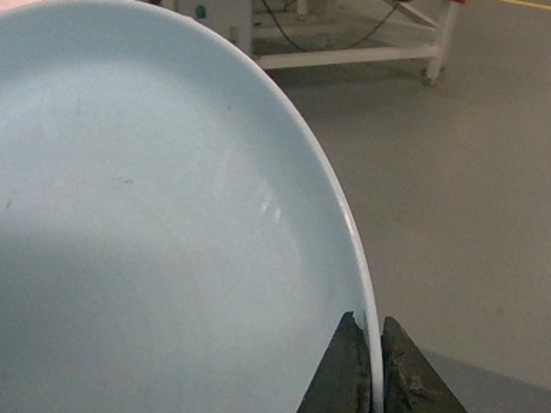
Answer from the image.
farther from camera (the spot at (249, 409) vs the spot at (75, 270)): the spot at (75, 270)
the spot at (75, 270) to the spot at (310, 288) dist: 6.5 cm
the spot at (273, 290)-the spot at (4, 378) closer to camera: the spot at (273, 290)
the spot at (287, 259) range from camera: 11.8 cm
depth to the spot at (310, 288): 10.4 cm
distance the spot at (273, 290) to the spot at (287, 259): 0.7 cm
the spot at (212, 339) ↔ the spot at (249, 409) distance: 1.9 cm
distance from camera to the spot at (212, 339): 12.1 cm
